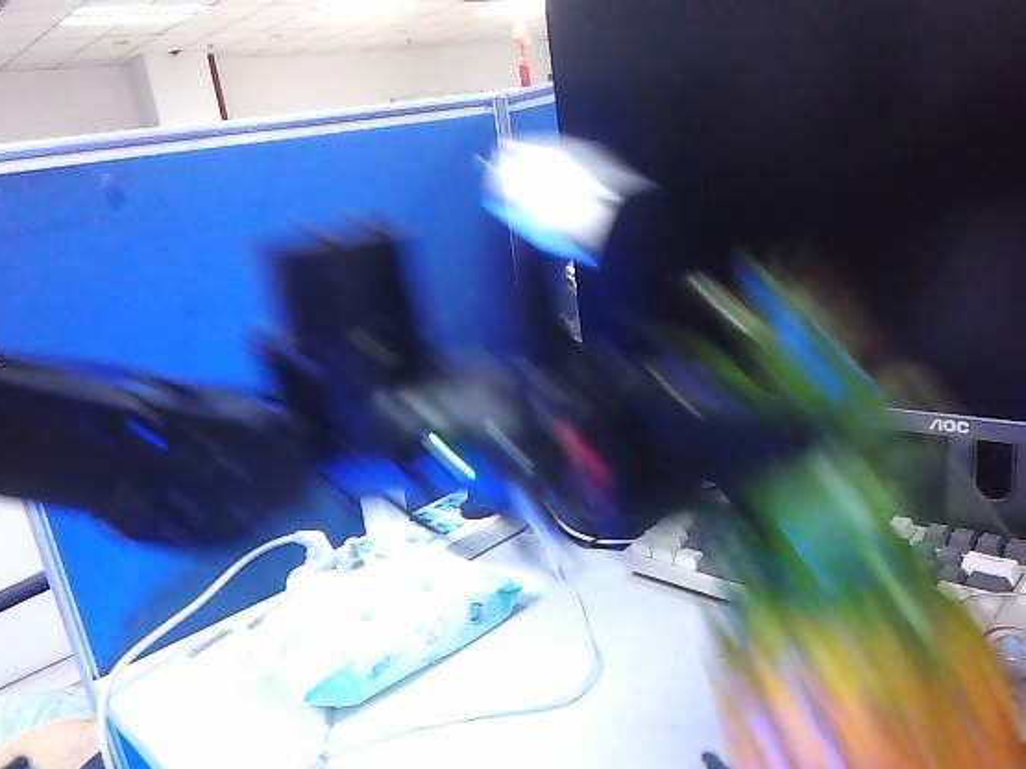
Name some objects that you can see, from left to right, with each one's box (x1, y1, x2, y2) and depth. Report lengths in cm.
1. white tissue pack: [251, 540, 521, 708]; 68.1 cm
2. black AOC monitor: [547, 0, 1026, 532]; 54.5 cm
3. keyboard: [621, 512, 1026, 638]; 62.5 cm

